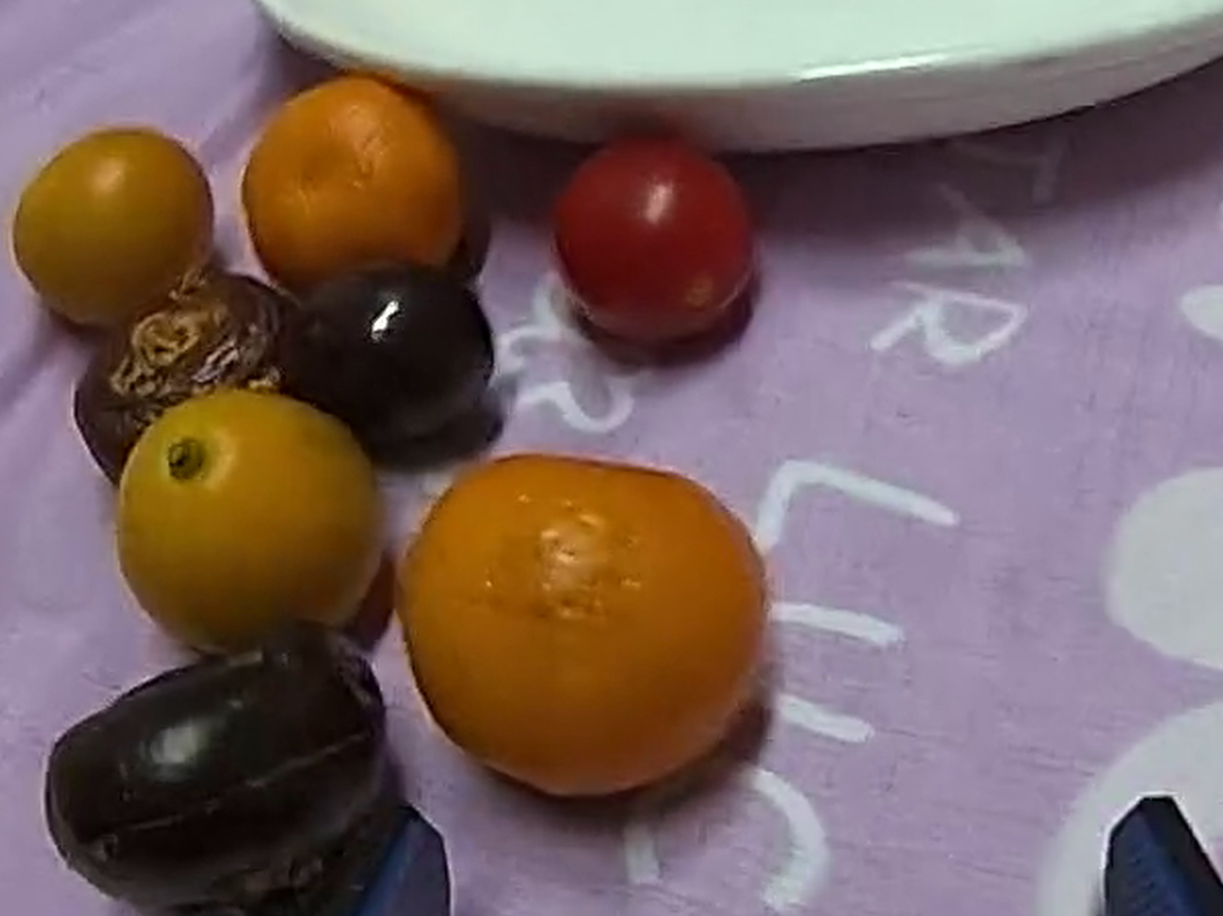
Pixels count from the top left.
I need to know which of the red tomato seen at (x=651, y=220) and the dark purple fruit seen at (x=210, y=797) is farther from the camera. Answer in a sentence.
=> The red tomato is further.
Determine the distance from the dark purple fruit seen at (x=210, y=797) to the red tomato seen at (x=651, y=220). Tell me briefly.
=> Somewhere around 0.098 meters.
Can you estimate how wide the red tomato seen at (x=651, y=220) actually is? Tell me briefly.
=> Roughly 0.028 meters.
